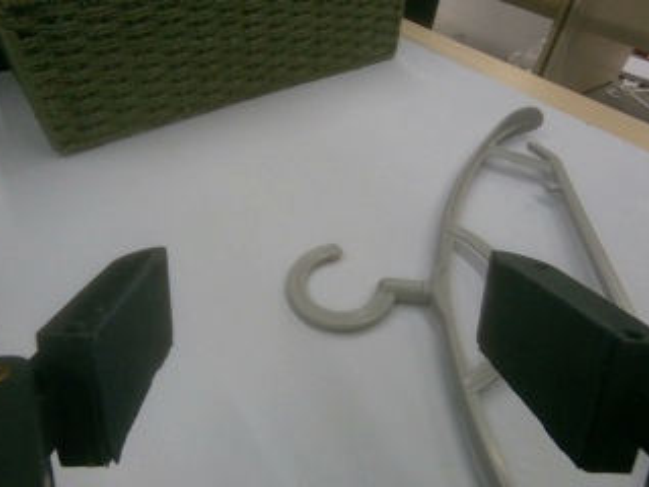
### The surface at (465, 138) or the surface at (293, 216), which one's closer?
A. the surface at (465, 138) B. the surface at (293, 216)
B. the surface at (293, 216)

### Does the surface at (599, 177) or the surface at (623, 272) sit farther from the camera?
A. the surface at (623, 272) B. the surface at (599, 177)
B. the surface at (599, 177)

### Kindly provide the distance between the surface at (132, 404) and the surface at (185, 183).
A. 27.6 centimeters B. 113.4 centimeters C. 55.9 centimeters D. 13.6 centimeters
A. 27.6 centimeters

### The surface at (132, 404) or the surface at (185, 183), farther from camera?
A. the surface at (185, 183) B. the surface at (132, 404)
A. the surface at (185, 183)

